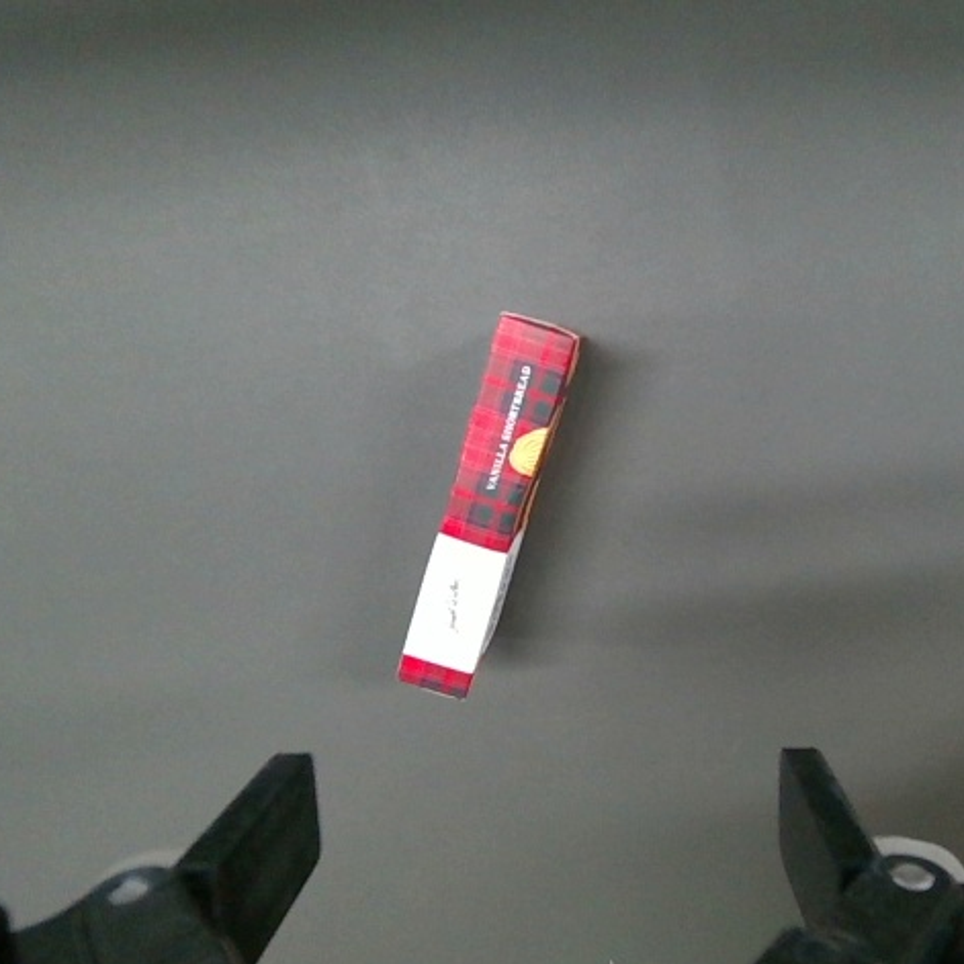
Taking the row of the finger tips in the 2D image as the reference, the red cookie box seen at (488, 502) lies above it.
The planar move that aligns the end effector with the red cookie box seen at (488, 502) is 46 millimeters to the left and 9 millimeters up.
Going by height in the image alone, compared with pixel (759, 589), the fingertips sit lower.
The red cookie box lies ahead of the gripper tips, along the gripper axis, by 264 millimeters.
